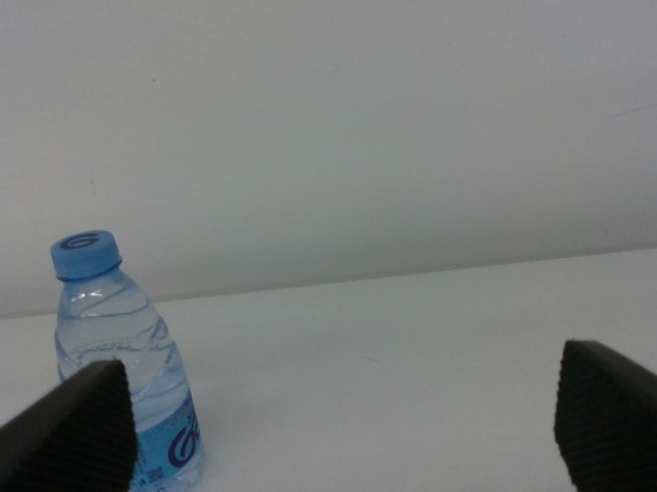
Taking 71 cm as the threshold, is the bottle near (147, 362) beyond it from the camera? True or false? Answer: False
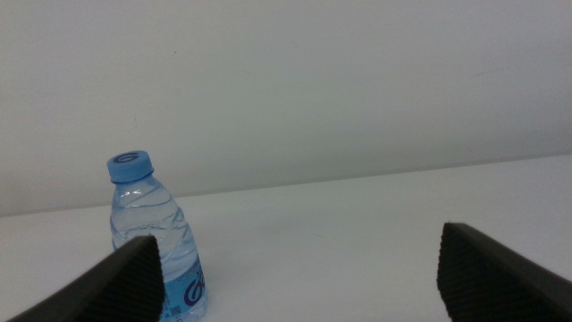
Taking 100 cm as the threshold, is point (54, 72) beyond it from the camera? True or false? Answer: False
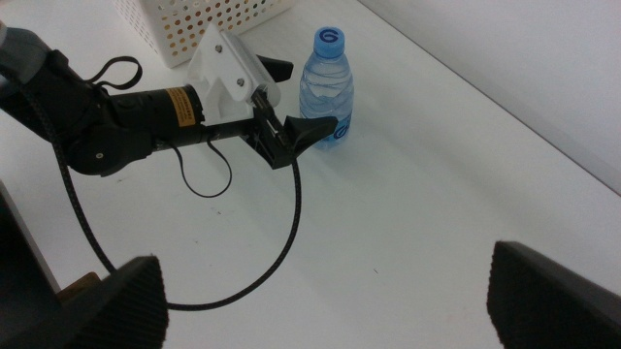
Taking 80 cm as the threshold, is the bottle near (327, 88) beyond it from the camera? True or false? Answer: False
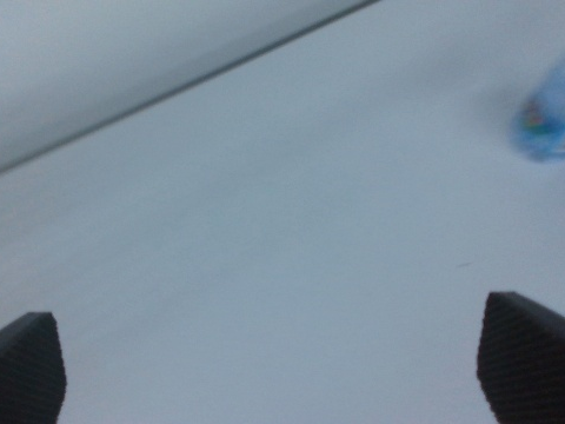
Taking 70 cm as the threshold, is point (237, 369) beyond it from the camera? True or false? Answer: False
